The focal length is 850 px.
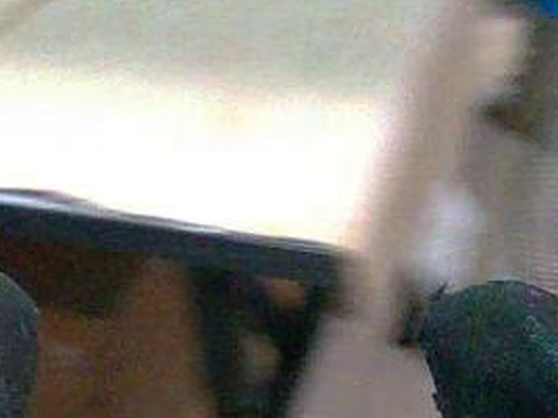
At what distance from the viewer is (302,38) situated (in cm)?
42.4

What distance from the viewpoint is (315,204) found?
1.041 ft

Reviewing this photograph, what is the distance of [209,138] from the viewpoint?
35.7cm

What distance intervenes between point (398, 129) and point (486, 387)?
0.279 metres

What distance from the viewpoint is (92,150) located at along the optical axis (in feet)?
1.164

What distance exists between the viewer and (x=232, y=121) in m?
0.367

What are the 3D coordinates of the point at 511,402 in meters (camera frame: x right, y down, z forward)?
(0.021, 0.018, 0.080)

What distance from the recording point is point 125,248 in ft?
1.068

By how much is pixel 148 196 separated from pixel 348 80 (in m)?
0.116

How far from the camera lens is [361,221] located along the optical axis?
31.3cm

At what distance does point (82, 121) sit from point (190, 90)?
0.172ft

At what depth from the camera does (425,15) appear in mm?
434

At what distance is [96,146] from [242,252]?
0.090m

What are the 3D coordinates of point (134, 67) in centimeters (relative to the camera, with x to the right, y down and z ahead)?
(-7.2, -7.0, 41.4)

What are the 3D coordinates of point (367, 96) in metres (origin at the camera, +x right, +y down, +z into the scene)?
(0.037, -0.048, 0.377)

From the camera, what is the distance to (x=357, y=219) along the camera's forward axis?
313 mm
